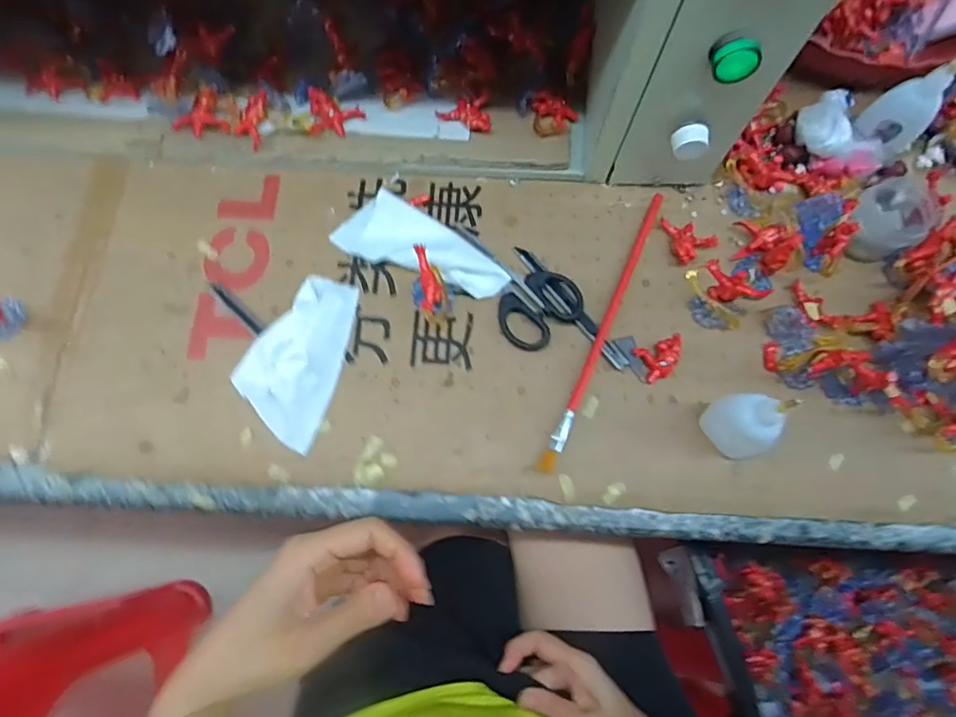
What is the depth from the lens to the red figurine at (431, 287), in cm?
43.0
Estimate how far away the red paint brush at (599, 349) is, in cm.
43.5
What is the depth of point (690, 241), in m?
0.451
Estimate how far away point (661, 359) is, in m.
0.418
